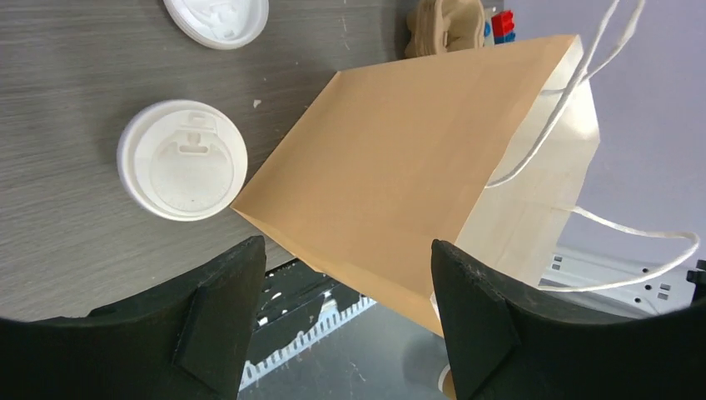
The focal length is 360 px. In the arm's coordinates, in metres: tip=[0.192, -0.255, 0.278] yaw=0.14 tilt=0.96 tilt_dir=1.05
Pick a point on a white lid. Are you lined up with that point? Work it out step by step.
White lid: at (182, 153)
Spot straight below the gripper: (205, 197)
Error right in the image ≈ -0.014 m
Error up in the image ≈ 0.034 m
Image right, in the arm's axes = (cos(yaw), sin(yaw)) = (cos(0.14), sin(0.14)) = (0.990, 0.140)
Image up, in the arm's axes = (-sin(yaw), cos(yaw)) = (-0.140, 0.990)
Move = error right · image right + error up · image up = -0.014 · (0.990, 0.140) + 0.034 · (-0.140, 0.990) = (-0.019, 0.032) m
Goal = tip + move = (0.192, -0.255) + (-0.019, 0.032) = (0.173, -0.223) m
Length of the move = √((-0.019)² + 0.032²) = 0.037 m
Lined up (within 0.02 m)? 0.037 ≥ 0.02, so no
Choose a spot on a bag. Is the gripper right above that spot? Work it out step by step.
Bag: at (418, 127)
Spot straight below the gripper: (205, 197)
Error right in the image ≈ 0.135 m
Error up in the image ≈ 0.053 m
Image right, in the arm's axes = (cos(yaw), sin(yaw)) = (cos(0.14), sin(0.14)) = (0.990, 0.140)
Image up, in the arm's axes = (-sin(yaw), cos(yaw)) = (-0.140, 0.990)
Move = error right · image right + error up · image up = 0.135 · (0.990, 0.140) + 0.053 · (-0.140, 0.990) = (0.126, 0.071) m
Goal = tip + move = (0.192, -0.255) + (0.126, 0.071) = (0.318, -0.184) m
Length of the move = √(0.126² + 0.071²) = 0.145 m
Lined up (within 0.02 m)? 0.145 ≥ 0.02, so no
